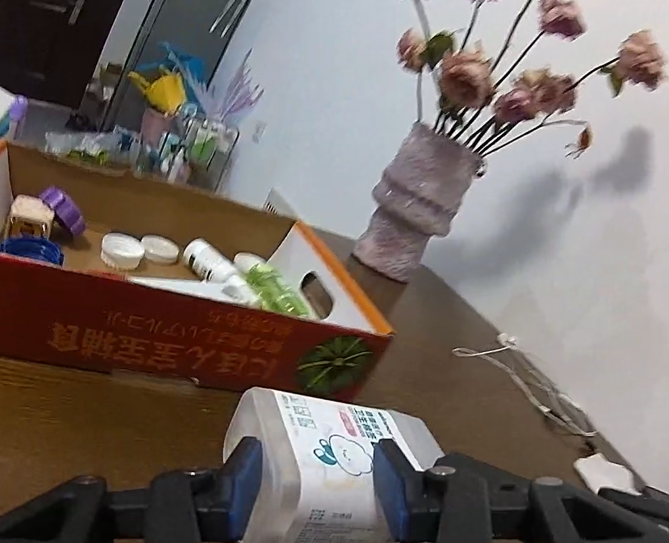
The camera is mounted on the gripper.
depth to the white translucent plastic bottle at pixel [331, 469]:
0.14 metres.
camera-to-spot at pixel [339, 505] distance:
0.13 metres.
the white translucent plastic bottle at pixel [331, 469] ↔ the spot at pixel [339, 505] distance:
0.01 metres.
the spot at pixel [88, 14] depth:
3.66 metres.
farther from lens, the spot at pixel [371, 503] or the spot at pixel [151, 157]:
The spot at pixel [151, 157].
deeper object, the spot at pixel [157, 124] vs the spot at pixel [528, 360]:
The spot at pixel [157, 124].
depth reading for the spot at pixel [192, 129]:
1.98 metres.
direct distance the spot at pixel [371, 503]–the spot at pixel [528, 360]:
0.69 metres.
